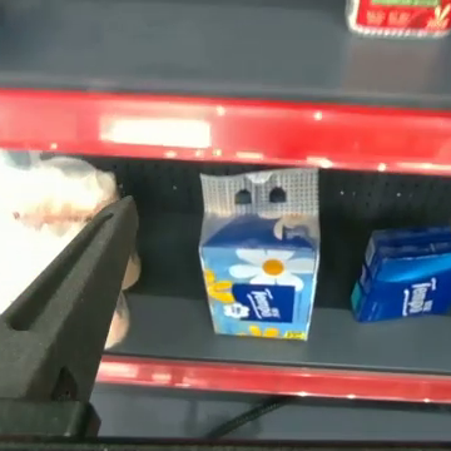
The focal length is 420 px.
Quick check: width of the flowered tissue pack at column 259, row 232 in millimeters?
=> 130mm
Camera-to-blue tissue box at column 414, row 277 range in millimeters?
=> 538mm
